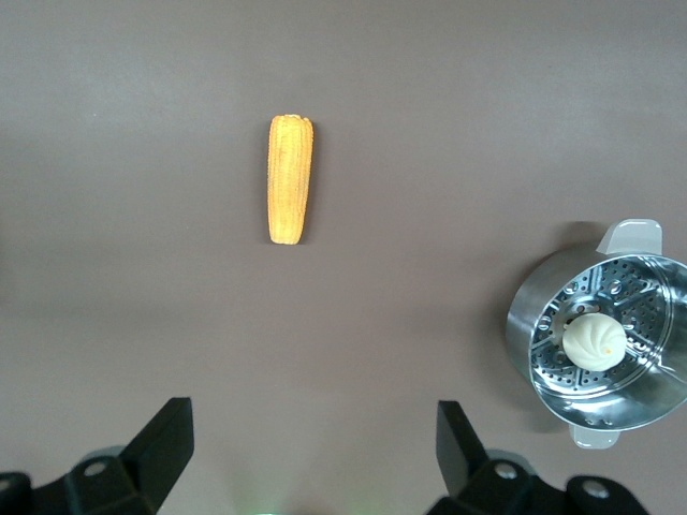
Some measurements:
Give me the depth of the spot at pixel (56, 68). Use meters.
0.495
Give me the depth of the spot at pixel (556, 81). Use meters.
0.507
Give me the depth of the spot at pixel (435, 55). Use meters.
0.498
